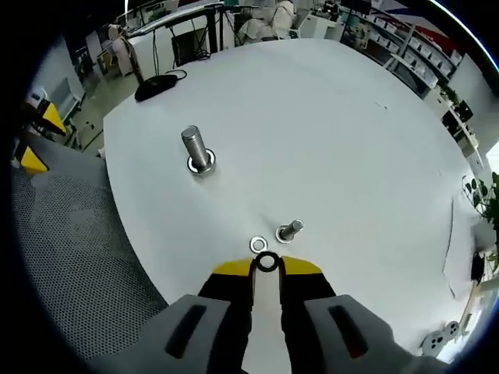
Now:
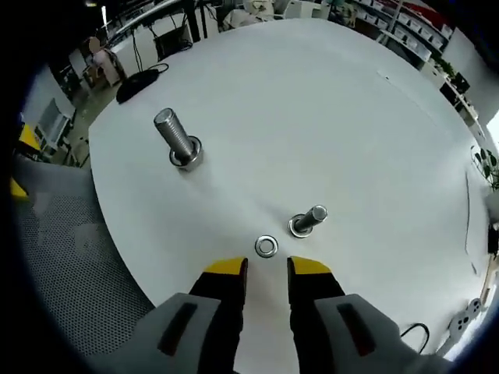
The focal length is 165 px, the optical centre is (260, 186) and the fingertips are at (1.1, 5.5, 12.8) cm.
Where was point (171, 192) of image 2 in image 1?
[185, 193]
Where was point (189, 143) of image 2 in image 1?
[205, 155]
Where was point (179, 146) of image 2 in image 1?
[198, 158]
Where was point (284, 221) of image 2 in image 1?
[272, 229]
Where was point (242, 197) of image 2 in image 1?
[243, 205]
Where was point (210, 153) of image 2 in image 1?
[220, 164]
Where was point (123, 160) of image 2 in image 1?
[140, 157]
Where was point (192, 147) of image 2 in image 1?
[208, 159]
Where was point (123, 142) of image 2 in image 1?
[140, 140]
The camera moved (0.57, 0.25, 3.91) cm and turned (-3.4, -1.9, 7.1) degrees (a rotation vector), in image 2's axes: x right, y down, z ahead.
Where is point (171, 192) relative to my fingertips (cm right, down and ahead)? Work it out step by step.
Match in image 1: (185, 193)
Lens distortion: too large to triangulate
Depth by eye: about 15.2 cm
Right of the camera: about -9.1 cm
Down from the camera: about 0.6 cm
Offset = (right, down, depth) - fingertips = (-9.1, 0.6, 15.2) - (1.1, 5.5, 12.8) = (-10.2, -4.9, 2.4) cm
Between the fingers? no
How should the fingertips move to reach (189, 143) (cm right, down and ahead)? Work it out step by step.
Match in image 1: (205, 155)
Lens distortion: too large to triangulate
Depth by eye: about 13.9 cm
Right of the camera: about -6.6 cm
Down from the camera: about -3.9 cm
Offset = (right, down, depth) - fingertips = (-6.6, -3.9, 13.9) - (1.1, 5.5, 12.8) = (-7.7, -9.4, 1.1) cm
Between the fingers? no
